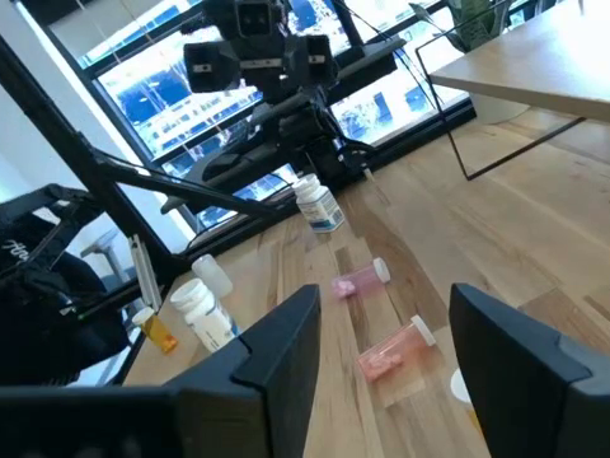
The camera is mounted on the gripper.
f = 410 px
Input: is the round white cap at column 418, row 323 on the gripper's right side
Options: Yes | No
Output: Yes
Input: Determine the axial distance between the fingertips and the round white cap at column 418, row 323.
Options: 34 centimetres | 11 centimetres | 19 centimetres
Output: 19 centimetres
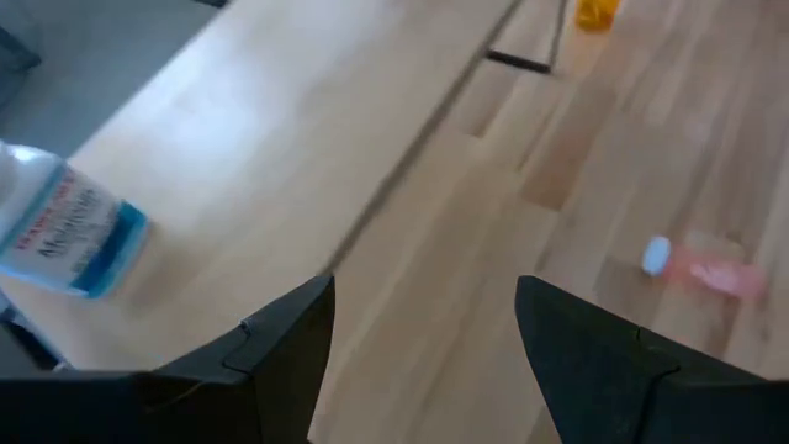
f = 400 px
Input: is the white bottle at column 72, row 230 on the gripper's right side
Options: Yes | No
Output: No
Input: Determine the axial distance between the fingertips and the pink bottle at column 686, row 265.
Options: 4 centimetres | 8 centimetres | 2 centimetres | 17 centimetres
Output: 17 centimetres
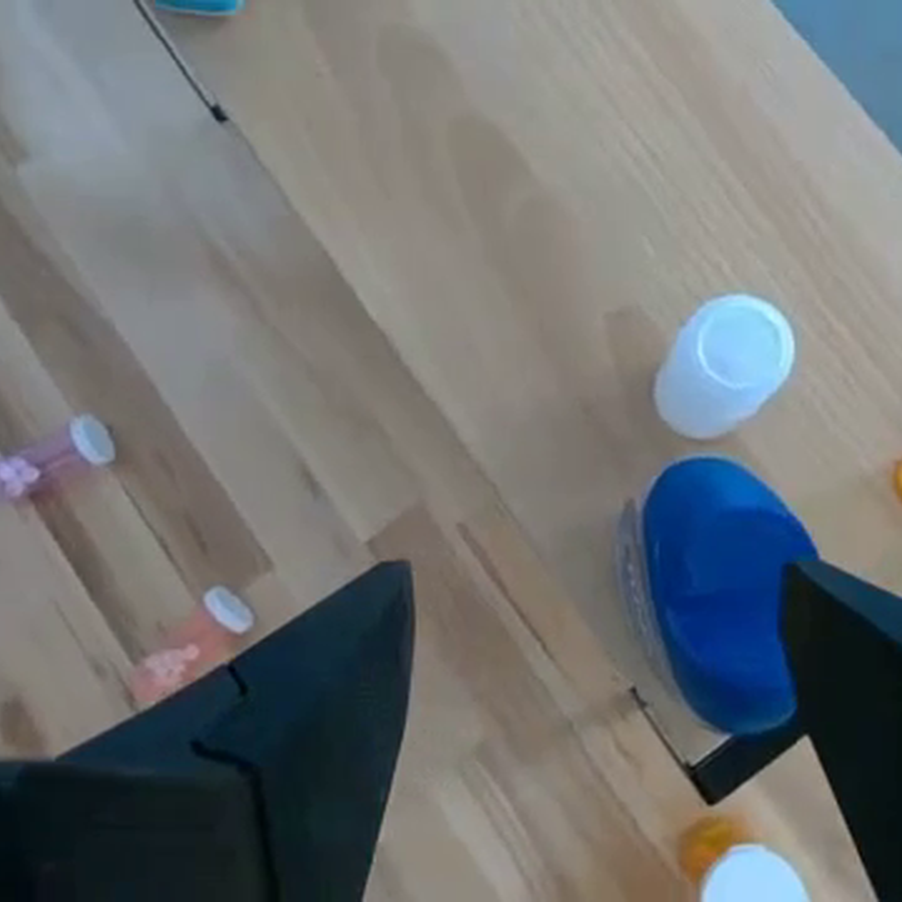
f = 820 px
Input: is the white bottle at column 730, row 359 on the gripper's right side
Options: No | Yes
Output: Yes
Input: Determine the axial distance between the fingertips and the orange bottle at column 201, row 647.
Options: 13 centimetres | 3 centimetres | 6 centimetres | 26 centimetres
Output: 26 centimetres
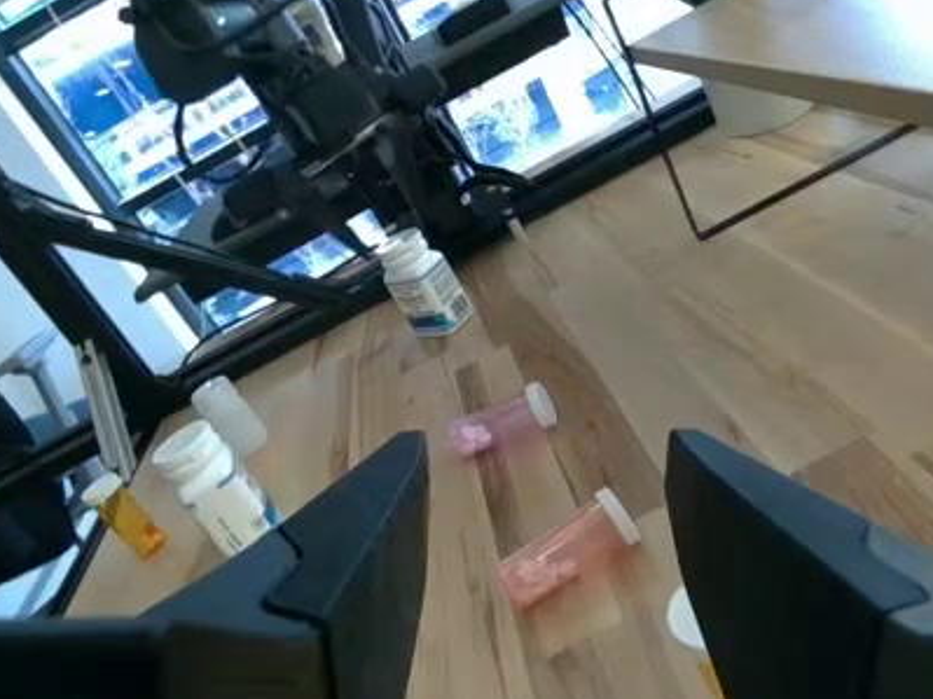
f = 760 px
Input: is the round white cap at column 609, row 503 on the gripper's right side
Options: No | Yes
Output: Yes
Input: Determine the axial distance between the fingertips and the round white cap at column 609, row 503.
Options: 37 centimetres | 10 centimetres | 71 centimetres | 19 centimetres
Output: 19 centimetres
